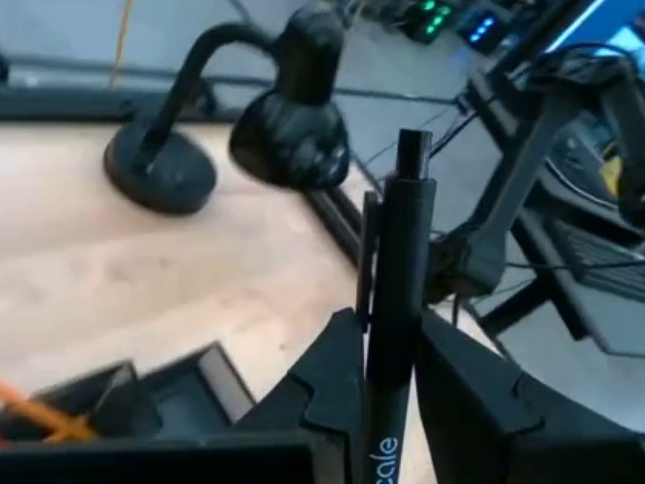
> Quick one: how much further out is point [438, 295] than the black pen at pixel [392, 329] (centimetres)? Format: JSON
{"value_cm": 55.2}
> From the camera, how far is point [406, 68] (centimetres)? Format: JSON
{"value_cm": 423.7}
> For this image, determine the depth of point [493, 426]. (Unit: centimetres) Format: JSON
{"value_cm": 6.1}
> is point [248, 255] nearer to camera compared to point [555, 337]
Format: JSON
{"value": true}
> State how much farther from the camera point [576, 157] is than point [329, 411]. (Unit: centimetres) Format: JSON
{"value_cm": 110.6}
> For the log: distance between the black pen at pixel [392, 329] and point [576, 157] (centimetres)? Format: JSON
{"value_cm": 124.6}
